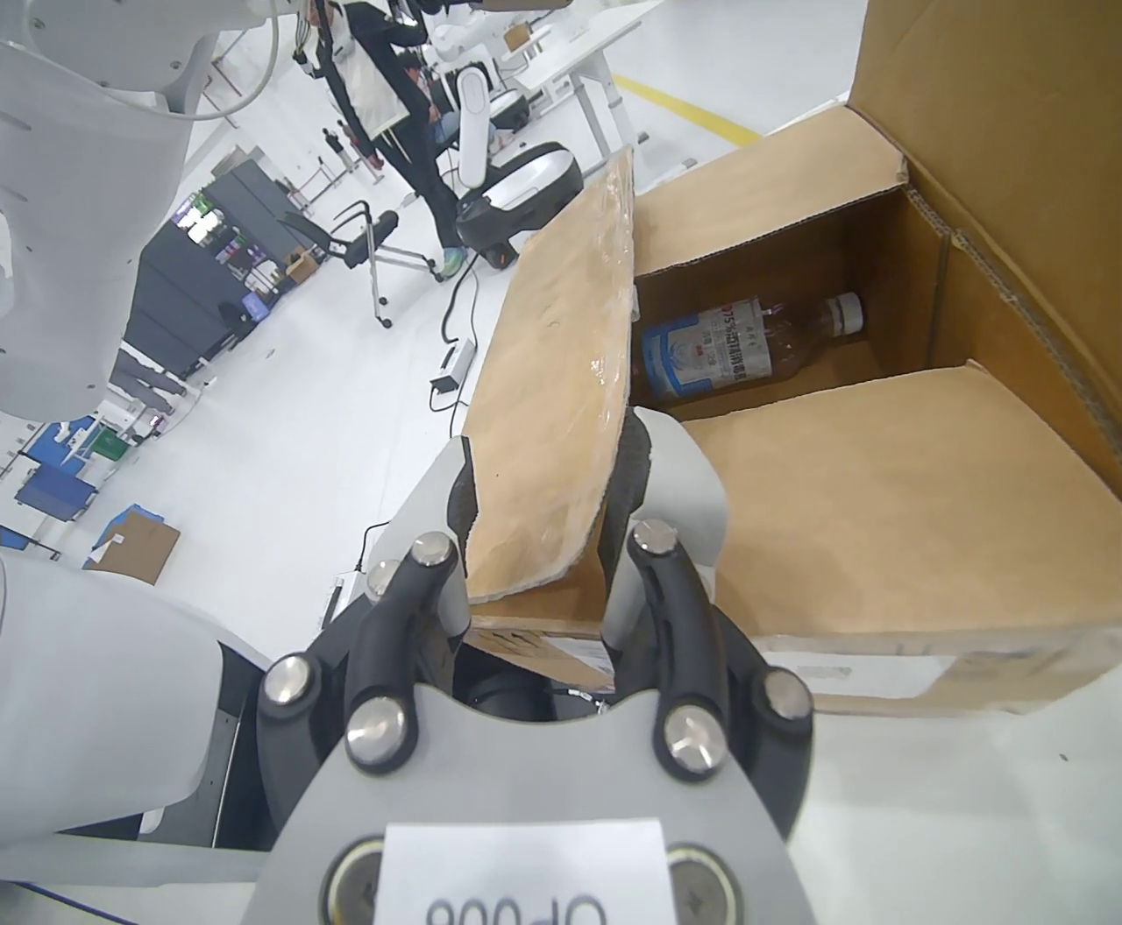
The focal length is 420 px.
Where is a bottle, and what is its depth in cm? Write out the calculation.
Position in the image: (742, 342)
Endpoints: (643, 360), (863, 323)
Size in the image = sqrt((863 - 643)^2 + (360 - 323)^2) = 223 px
True size ≈ 15.9 cm
Depth = focal length * true size / size in the image = 420 * 15.9 / 223 = 29.9 cm
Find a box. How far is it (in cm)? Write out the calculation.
Position in the image: (138, 547)
Endpoints: (106, 536), (163, 566)
Size in the image = sqrt((163 - 106)^2 + (566 - 536)^2) = 64 px
True size ≈ 31.3 cm
Depth = focal length * true size / size in the image = 420 * 31.3 / 64 = 205.4 cm
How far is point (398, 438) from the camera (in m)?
1.82
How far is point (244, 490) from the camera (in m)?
2.25
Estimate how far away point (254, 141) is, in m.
4.87
